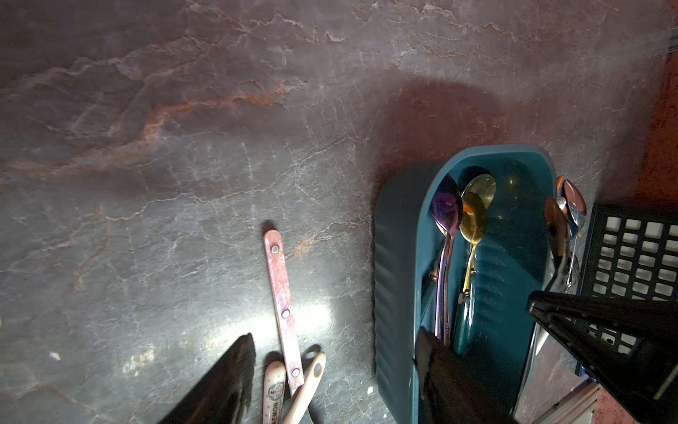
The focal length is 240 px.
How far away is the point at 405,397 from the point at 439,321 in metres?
0.101

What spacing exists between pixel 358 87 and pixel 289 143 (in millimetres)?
68

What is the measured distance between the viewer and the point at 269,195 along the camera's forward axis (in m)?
0.164

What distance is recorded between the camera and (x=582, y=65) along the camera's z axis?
1.056 ft

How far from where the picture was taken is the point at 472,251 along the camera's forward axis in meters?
0.262

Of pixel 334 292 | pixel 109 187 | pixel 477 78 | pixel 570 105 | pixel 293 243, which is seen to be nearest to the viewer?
pixel 109 187

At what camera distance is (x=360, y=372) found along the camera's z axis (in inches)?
8.85

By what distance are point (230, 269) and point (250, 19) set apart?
146mm

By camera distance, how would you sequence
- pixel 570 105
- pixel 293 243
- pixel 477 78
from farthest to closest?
1. pixel 570 105
2. pixel 477 78
3. pixel 293 243

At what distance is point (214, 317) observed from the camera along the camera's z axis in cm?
15.9

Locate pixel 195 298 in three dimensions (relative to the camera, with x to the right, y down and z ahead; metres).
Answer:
(-0.090, 0.053, 0.152)

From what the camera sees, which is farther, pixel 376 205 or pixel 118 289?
pixel 376 205

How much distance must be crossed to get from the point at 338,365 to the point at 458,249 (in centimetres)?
16.4

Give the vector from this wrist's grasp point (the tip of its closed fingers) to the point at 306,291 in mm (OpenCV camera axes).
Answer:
(-24, 9, 92)

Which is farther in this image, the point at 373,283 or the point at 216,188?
the point at 373,283

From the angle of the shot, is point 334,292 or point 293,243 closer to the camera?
point 293,243

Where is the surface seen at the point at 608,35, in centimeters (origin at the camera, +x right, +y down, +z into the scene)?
(39.2, -23.5, 34.1)

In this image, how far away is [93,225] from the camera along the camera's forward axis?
4.94 inches

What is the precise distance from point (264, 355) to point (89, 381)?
0.321ft

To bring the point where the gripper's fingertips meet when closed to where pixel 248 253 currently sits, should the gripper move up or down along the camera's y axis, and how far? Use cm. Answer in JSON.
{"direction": "up", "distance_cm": 2.3}

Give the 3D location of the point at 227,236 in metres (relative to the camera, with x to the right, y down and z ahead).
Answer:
(-0.071, 0.016, 0.155)

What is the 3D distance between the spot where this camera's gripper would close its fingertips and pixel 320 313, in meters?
0.105

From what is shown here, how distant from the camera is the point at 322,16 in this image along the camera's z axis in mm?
161

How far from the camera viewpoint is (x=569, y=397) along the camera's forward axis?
0.504 m

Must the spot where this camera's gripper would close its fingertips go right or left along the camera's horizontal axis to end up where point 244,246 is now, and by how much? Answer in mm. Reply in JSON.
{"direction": "left", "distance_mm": 62}

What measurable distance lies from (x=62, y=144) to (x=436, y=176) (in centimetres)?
20.1

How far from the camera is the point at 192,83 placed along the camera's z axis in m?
0.135
